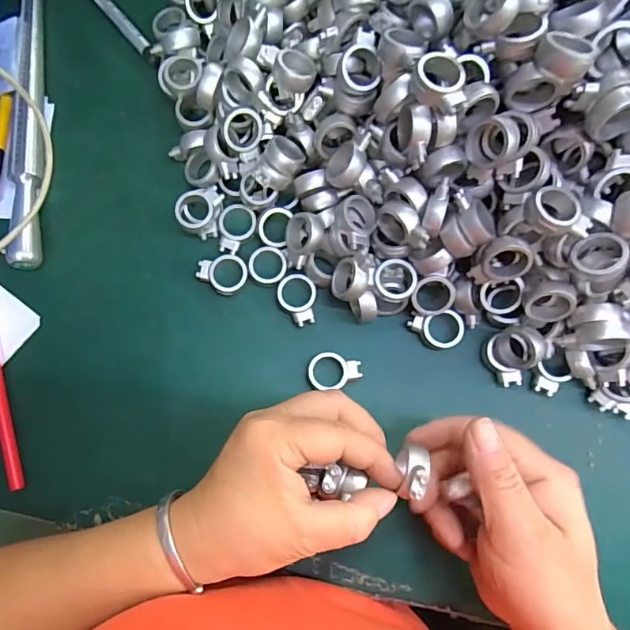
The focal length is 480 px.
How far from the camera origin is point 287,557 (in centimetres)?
21.2

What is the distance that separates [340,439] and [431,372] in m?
0.121

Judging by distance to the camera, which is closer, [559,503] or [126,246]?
[559,503]

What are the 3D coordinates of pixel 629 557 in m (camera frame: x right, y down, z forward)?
(0.192, 0.152, 0.312)

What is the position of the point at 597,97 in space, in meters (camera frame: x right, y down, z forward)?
(0.141, -0.108, 0.277)

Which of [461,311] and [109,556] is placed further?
[461,311]

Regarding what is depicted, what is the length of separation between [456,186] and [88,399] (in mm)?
270

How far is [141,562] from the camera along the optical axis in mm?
213

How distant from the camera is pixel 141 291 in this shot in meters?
0.321

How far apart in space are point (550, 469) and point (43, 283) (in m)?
0.330

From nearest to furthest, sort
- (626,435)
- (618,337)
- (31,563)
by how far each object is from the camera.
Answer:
(31,563) → (618,337) → (626,435)

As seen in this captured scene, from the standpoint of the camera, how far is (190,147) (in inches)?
12.64

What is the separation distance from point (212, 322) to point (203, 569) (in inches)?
6.22

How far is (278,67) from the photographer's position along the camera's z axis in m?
0.295

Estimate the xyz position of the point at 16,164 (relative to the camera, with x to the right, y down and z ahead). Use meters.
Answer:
(-0.203, -0.101, 0.306)

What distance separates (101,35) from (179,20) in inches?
2.28

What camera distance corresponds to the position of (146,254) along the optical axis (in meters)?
0.327

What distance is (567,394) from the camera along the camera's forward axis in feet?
1.062

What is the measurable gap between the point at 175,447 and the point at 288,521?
121 mm

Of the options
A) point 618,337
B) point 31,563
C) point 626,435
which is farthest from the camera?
point 626,435

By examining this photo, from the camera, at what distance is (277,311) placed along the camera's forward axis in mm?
320

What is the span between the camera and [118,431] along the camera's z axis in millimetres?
303

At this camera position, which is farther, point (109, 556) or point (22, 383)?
point (22, 383)
